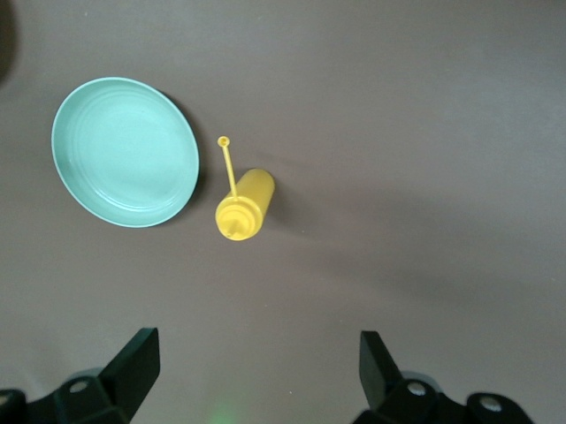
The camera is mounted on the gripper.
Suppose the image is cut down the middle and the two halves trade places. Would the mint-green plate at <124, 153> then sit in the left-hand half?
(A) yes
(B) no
(B) no

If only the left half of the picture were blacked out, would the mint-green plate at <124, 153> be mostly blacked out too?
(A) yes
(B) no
(A) yes

